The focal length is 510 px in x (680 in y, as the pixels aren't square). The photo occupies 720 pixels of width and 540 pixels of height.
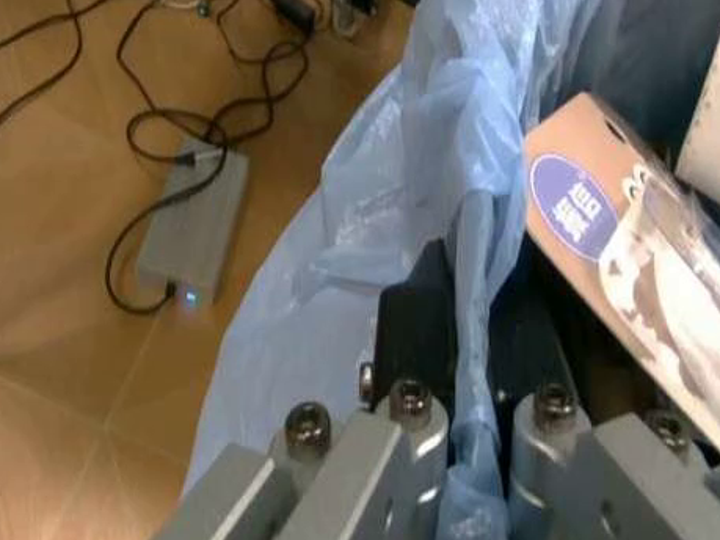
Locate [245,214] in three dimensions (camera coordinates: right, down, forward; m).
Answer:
(-0.230, -0.085, 1.077)

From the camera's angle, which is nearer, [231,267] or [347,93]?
[231,267]

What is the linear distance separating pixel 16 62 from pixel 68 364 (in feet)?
1.720

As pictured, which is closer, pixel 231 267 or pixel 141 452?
pixel 141 452

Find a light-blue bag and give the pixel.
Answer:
(433, 131)

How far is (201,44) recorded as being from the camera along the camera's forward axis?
4.055 ft

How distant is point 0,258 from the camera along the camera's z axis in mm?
925

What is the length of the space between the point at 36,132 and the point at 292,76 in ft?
1.742

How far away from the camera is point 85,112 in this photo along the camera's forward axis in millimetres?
1085

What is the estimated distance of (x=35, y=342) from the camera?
88.2 centimetres

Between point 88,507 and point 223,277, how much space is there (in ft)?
1.176

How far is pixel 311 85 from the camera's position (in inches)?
50.02

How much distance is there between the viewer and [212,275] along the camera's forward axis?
0.958m

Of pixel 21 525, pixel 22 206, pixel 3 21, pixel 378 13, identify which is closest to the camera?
pixel 21 525

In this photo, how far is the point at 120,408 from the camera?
0.871 m

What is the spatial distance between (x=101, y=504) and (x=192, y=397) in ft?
0.568

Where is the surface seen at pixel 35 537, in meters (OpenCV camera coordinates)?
(-0.459, 0.286, 0.773)

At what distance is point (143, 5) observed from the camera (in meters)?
1.243
